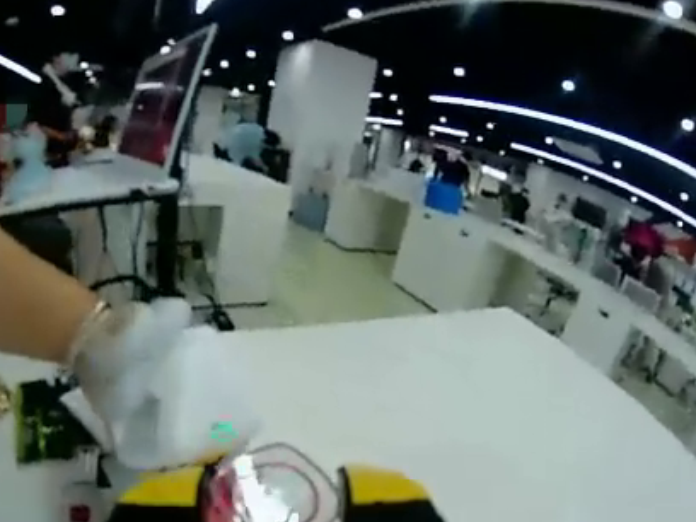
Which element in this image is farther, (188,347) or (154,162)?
(154,162)

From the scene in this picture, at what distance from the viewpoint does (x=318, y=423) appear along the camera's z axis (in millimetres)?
355

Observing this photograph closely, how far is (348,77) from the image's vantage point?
412.0cm

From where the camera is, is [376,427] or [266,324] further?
[266,324]

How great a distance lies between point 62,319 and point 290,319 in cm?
186.3

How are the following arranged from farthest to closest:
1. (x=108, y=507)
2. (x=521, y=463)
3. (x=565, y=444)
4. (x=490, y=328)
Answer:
(x=490, y=328), (x=565, y=444), (x=521, y=463), (x=108, y=507)

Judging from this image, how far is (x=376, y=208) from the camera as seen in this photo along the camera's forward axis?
3.574 metres

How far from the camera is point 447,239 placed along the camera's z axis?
2611 millimetres

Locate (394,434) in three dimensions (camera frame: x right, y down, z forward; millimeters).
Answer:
(60, 192, 371)

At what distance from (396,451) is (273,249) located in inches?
71.94

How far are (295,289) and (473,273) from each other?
125.0 centimetres

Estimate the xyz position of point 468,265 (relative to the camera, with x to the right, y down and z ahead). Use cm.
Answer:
(86.3, 0.9, 247.0)

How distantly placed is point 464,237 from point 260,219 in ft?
4.712

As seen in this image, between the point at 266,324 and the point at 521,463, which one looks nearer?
the point at 521,463

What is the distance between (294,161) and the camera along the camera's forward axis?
4123 mm

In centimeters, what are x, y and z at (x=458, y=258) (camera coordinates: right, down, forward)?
(80.5, -3.6, 253.9)

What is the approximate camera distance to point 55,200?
1.097ft

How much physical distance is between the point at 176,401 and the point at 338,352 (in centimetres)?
39.6

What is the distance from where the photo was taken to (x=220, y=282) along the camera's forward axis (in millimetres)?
1946

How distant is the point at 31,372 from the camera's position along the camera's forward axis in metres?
0.271

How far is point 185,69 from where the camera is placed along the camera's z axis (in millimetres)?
446

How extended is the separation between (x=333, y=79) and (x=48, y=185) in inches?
165.95

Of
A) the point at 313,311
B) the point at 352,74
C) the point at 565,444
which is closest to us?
the point at 565,444
